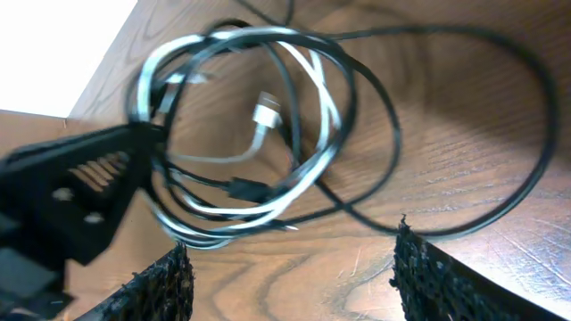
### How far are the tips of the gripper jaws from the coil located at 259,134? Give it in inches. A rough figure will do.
About 9 inches.

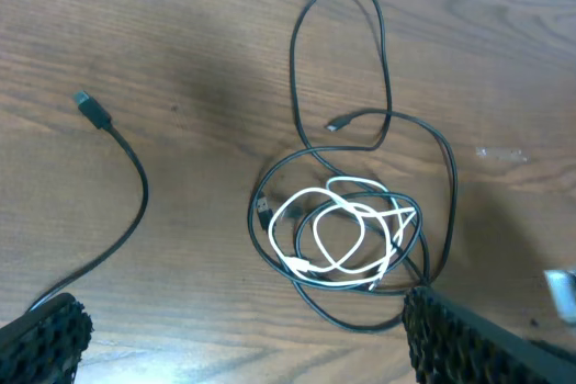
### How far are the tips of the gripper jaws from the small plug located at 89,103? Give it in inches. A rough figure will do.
About 11 inches.

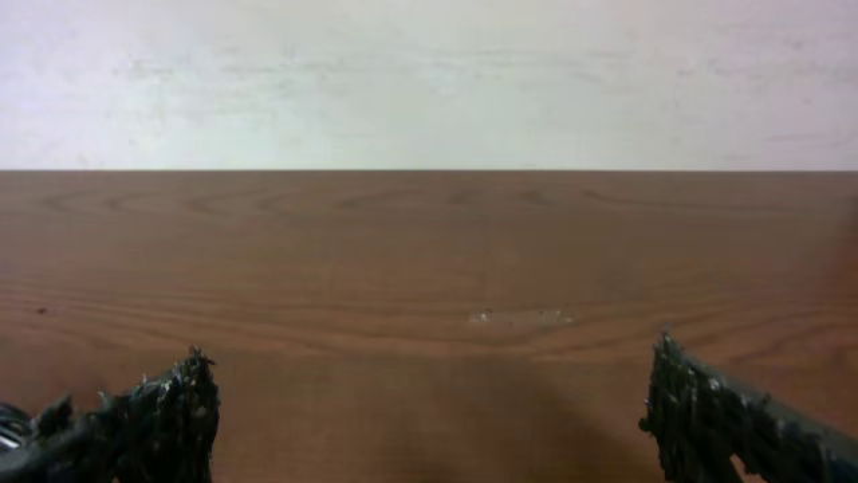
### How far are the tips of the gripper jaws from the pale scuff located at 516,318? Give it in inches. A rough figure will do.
About 10 inches.

